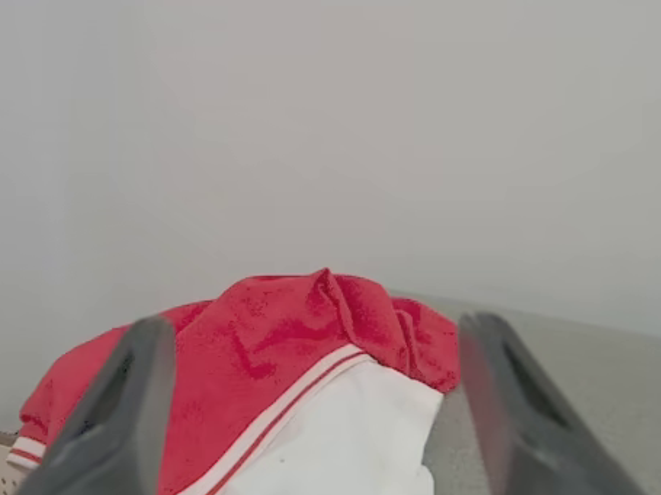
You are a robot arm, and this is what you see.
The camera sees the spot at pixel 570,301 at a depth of 0.690 m.
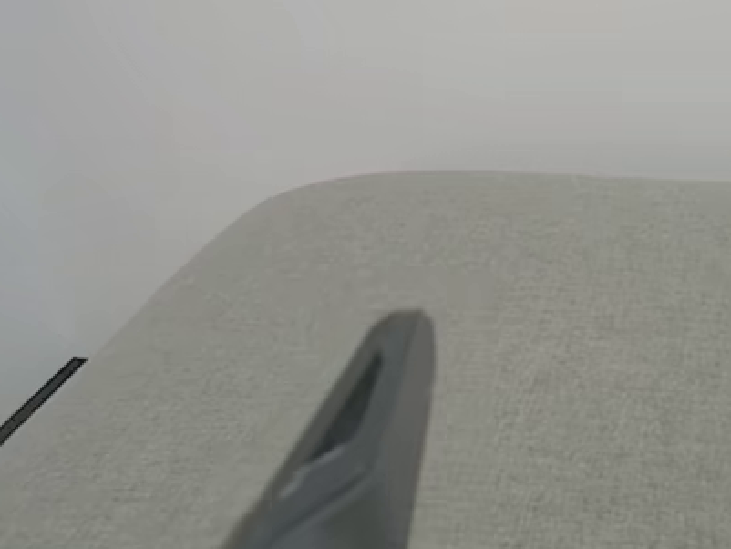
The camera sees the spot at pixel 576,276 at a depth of 0.391 m.
